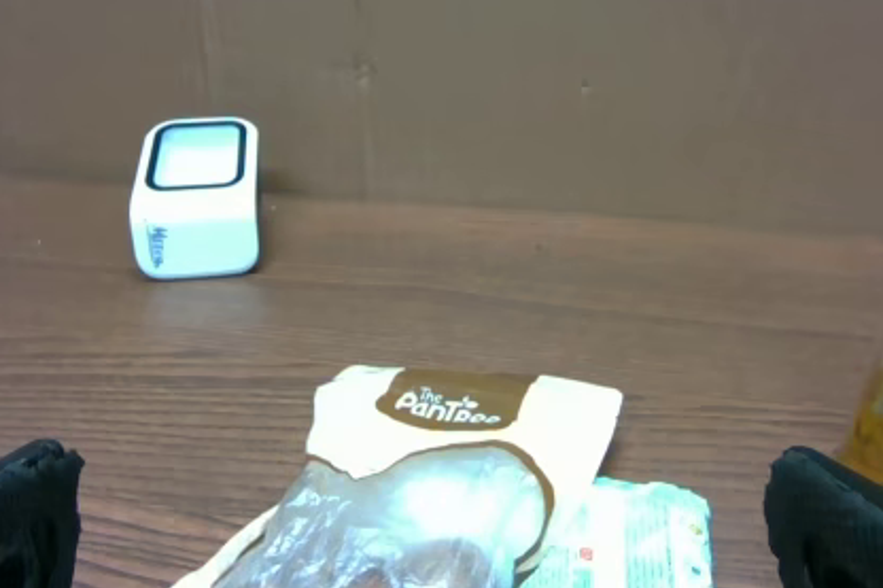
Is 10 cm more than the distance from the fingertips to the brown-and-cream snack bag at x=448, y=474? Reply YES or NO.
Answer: NO.
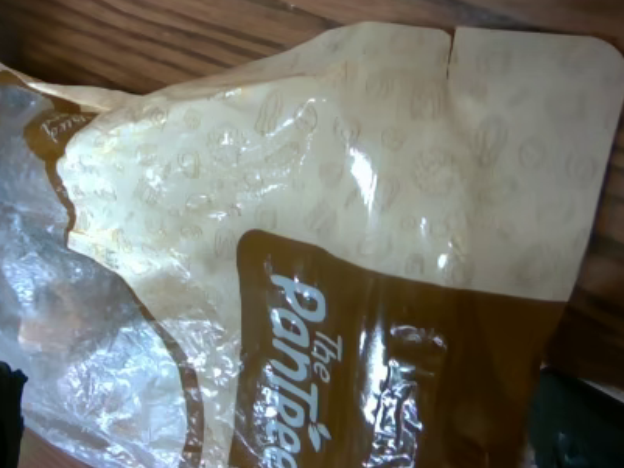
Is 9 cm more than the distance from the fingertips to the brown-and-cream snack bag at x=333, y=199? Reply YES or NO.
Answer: YES.
